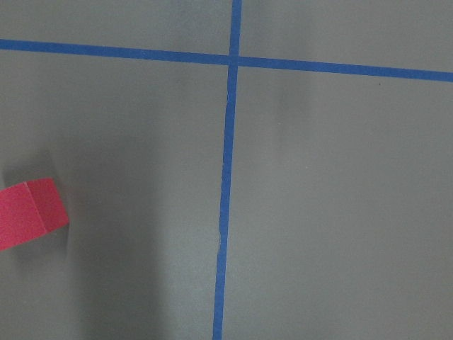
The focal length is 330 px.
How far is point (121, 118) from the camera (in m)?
0.339
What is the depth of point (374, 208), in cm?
36.8
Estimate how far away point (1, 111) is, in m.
0.329
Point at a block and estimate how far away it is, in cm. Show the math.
Position in the image: (32, 209)
Endpoints: (15, 185), (35, 237)
Size in pixels = sqrt((35 - 15)**2 + (237 - 185)**2) = 56 px
Real size ~ 5.1 cm
Depth = focal length * real size / size in pixels = 330 * 5.1 / 56 = 30.1 cm
